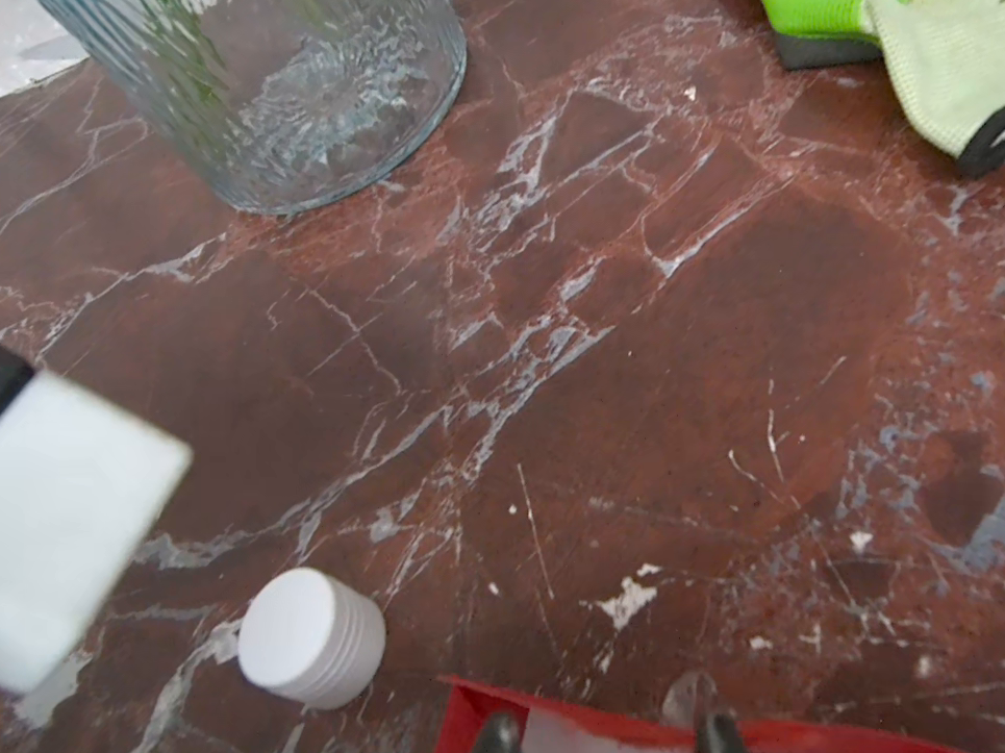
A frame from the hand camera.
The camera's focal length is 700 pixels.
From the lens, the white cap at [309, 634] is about 0.150 metres away.
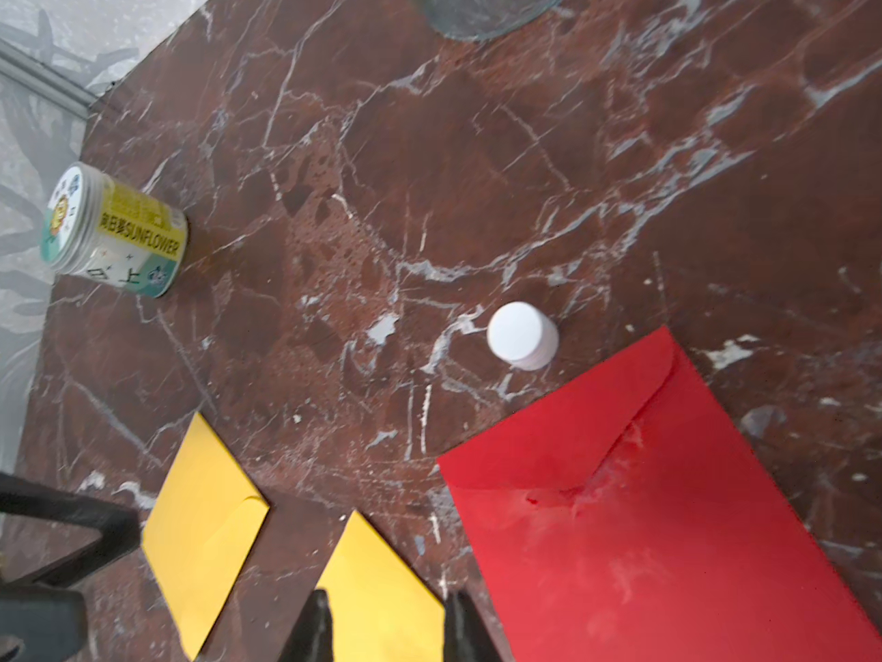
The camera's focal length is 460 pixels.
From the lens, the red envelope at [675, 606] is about 0.158 metres away.
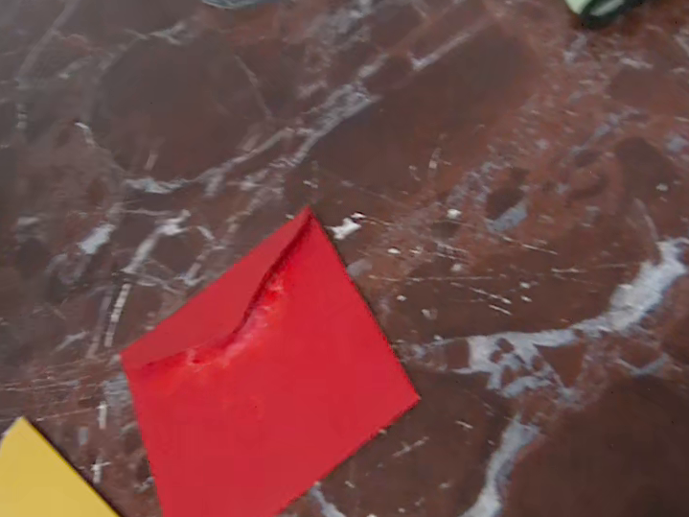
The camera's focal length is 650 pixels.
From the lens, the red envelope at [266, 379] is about 0.267 metres away.
